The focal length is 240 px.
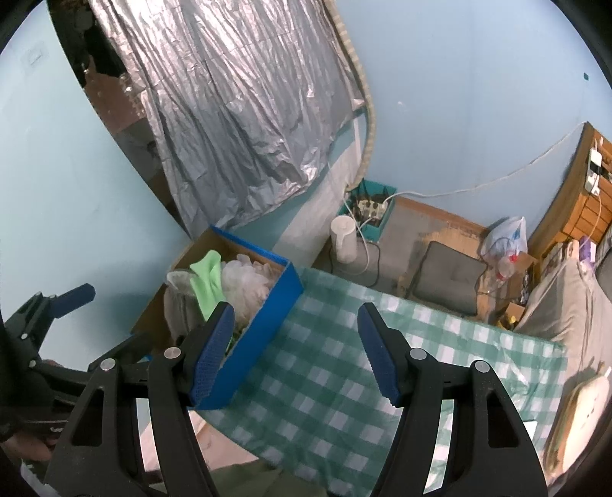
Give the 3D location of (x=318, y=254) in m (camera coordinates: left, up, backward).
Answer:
(-0.129, -0.040, -1.345)

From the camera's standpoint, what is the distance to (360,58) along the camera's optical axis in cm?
78.6

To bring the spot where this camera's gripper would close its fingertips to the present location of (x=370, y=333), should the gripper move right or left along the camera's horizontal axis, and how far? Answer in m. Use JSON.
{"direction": "right", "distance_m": 0.033}

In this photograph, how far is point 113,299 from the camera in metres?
0.424

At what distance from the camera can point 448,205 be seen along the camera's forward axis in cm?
117.5

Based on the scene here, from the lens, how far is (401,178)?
49.17 inches

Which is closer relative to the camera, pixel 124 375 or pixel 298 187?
pixel 124 375

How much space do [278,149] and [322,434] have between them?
0.634 metres

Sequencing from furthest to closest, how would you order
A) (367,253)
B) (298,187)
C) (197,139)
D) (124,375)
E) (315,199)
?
(367,253) > (315,199) > (298,187) > (197,139) > (124,375)

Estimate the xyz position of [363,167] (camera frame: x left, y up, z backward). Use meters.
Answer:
(-0.363, 0.427, -1.186)

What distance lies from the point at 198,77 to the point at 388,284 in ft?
3.877

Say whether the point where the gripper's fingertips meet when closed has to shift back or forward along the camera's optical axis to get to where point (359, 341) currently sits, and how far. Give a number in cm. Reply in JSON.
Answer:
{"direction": "forward", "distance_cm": 26.1}

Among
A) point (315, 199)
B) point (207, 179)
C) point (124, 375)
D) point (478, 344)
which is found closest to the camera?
point (124, 375)

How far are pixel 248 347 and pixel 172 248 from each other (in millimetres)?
332

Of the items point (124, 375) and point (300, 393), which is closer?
point (124, 375)

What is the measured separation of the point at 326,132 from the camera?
80.5cm

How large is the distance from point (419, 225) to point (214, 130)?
125.7 centimetres

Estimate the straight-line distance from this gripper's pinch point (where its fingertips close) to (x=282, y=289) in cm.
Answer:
26.6

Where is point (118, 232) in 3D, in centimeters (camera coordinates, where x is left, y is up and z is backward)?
(38.0, 3.1, -39.8)

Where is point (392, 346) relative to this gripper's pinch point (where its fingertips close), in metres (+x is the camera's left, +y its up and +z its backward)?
(-0.036, -0.003, 0.048)

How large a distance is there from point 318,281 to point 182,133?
430mm

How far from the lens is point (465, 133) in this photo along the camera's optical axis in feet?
2.590

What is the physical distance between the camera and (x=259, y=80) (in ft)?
1.559

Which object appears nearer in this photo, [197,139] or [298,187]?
[197,139]

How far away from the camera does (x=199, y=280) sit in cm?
36.5

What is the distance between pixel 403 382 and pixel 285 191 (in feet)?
2.054

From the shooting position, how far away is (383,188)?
137.4 centimetres
